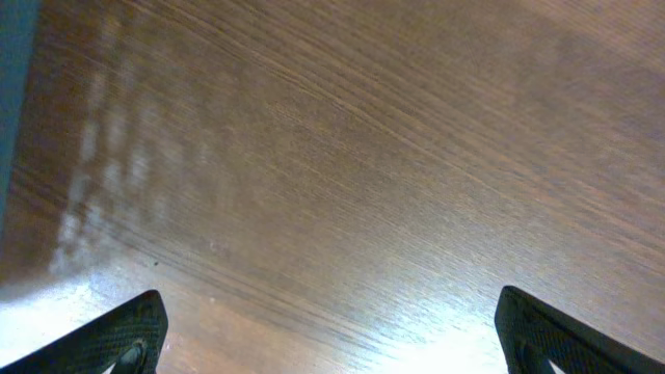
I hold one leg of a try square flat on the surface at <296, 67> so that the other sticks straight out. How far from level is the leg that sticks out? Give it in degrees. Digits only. 90
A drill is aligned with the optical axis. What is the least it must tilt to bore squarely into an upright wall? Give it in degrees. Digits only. 76
